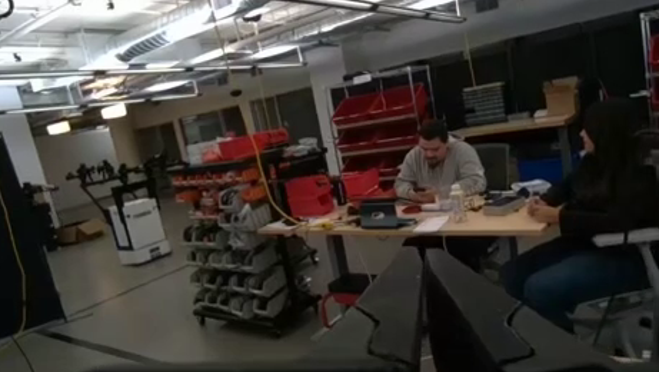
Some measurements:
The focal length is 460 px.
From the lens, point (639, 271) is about 5.7 feet away.
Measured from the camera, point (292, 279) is 11.3 feet away.
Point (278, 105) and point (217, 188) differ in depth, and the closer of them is point (217, 188).
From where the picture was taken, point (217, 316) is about 11.7 feet away.
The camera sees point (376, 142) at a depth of 18.5 feet.
